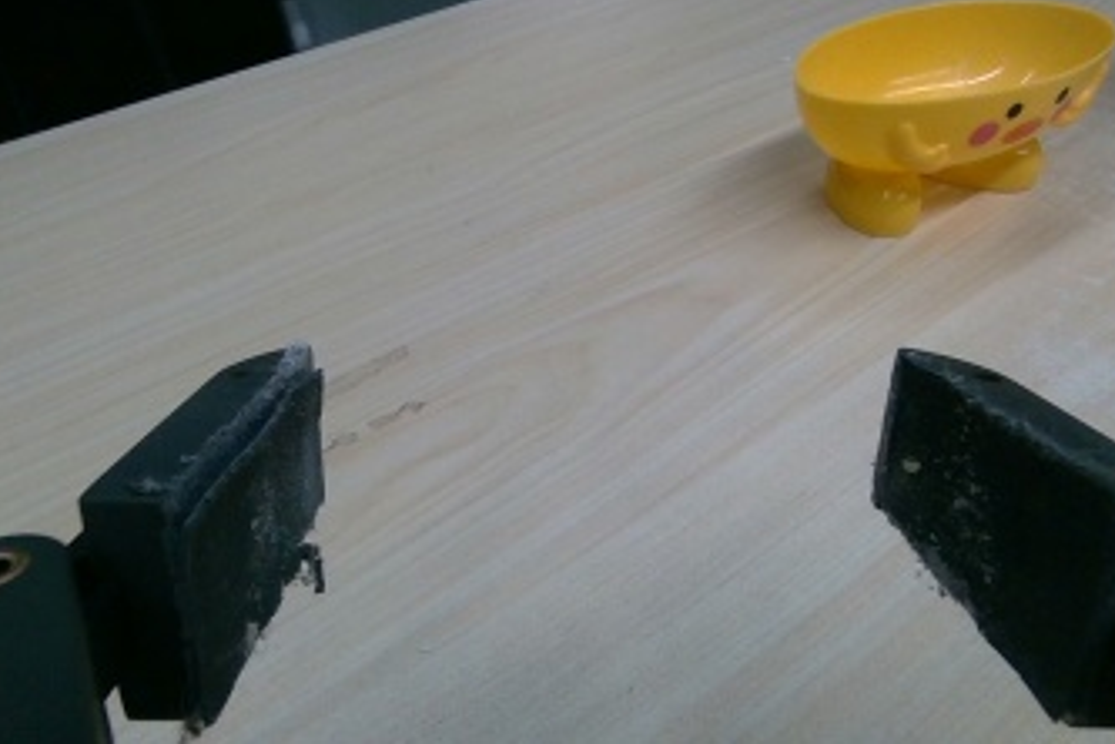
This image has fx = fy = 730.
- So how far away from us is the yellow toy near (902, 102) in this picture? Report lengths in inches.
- 9.5 in
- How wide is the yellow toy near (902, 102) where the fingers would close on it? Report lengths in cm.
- 9.9 cm
